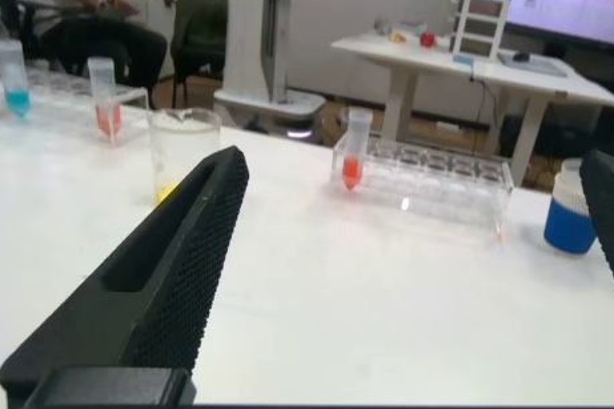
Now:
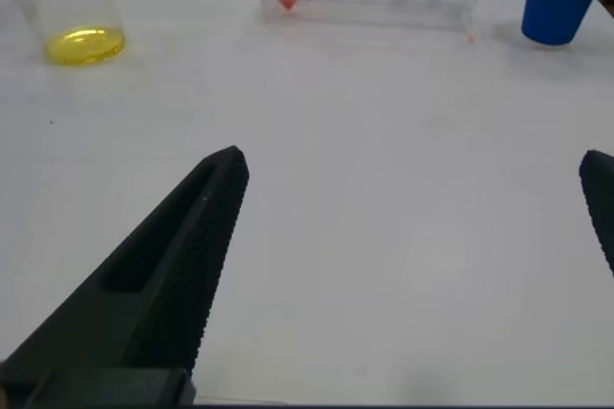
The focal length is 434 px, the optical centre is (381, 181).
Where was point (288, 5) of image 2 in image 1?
[350, 187]
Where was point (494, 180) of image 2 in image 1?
[508, 375]
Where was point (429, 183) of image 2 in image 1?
[450, 368]
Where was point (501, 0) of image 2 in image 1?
[529, 204]
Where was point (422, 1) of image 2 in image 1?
[461, 200]
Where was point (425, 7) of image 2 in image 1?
[462, 204]
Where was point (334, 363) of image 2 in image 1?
out of view
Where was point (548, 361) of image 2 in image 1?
out of view
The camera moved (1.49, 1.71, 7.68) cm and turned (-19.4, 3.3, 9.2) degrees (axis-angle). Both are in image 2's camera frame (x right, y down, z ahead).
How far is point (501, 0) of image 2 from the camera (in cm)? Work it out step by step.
In image 1: (529, 204)
Lens distortion: small
Corrected for the turn = (529, 204) rotated by (19.4, -3.3, -9.2) degrees = (498, 32)
Shift in y = 32 − 0 = 32 px
Pixels from centre = 32 − 181 = -149 px
Depth = (focal length × move down − pixels from centre × move ahead) / shift = (434 × 1.71 − (-149) × 7.68) / 32 = (742.14 − (-1144.32)) / 32 = 1886.46 / 32 = 59.0 cm
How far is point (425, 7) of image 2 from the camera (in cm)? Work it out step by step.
In image 1: (462, 204)
Lens distortion: small
Corrected for the turn = (462, 204) rotated by (19.4, -3.3, -9.2) degrees = (430, 43)
Shift in y = 43 − 7 = 36 px
Pixels from centre = 43 − 181 = -138 px
Depth = (focal length × move down − pixels from centre × move ahead) / shift = (434 × 1.71 − (-138) × 7.68) / 36 = (742.14 − (-1059.84)) / 36 = 1801.98 / 36 = 50.1 cm
